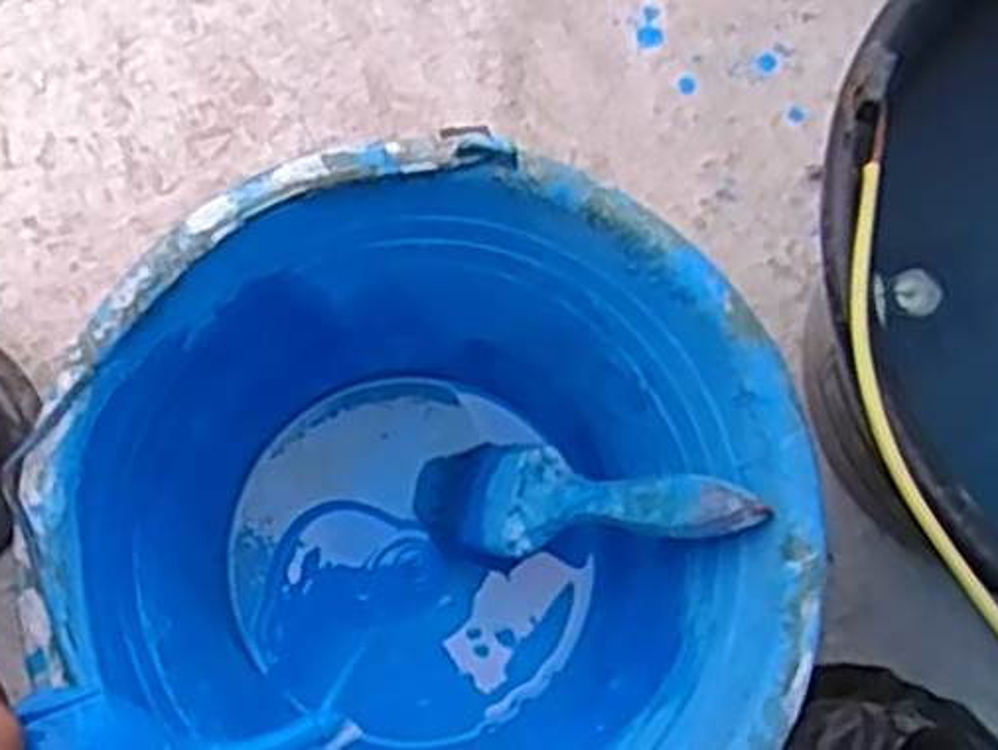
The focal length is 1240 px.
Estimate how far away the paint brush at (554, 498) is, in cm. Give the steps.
Edges: (412, 502), (765, 502)
Real size across the view ≈ 13.5 cm
Apparent size = 765 − 412 = 353 px
Distance = focal length × real size / apparent size = 1240 × 13.5 / 353 = 47.4 cm
